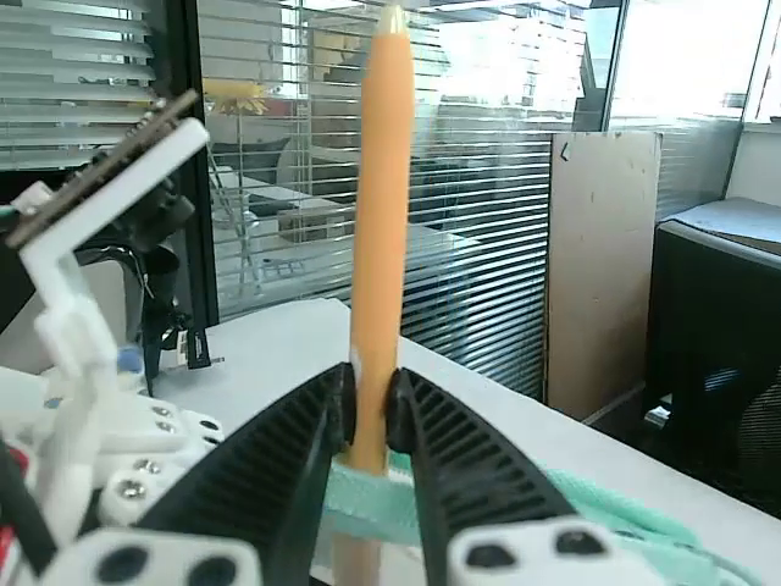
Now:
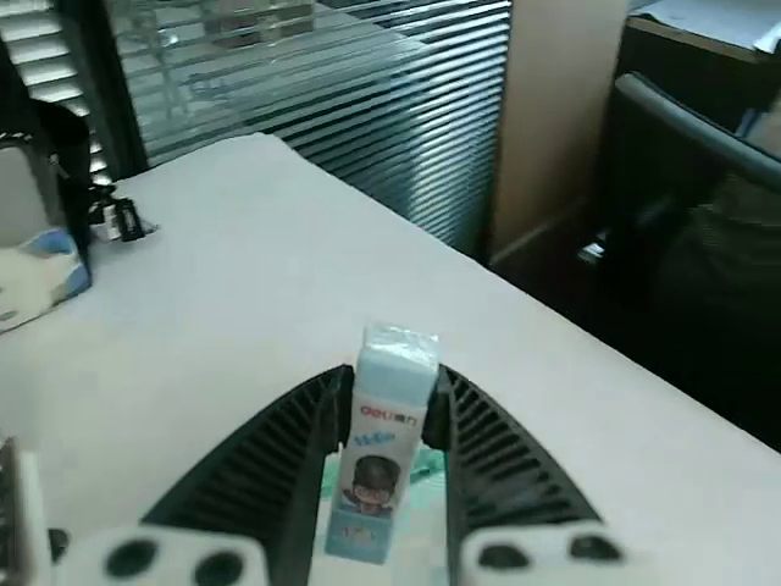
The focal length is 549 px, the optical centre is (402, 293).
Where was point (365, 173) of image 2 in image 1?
hidden
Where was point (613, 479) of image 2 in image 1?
out of view
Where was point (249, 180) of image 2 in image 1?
[315, 333]
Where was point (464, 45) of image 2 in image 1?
[511, 239]
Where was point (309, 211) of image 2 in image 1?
hidden
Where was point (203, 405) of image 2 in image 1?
hidden
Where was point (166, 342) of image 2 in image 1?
hidden
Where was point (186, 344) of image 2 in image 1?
hidden
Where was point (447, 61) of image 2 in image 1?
[496, 251]
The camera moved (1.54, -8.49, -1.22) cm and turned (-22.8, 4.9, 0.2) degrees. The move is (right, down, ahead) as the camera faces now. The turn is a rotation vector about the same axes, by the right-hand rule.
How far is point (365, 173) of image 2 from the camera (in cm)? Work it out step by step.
Match in image 1: hidden, so can't triangulate
Depth ≈ 101.7 cm
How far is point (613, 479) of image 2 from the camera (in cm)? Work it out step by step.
Match in image 1: out of view, so can't triangulate
Depth ≈ 41.6 cm
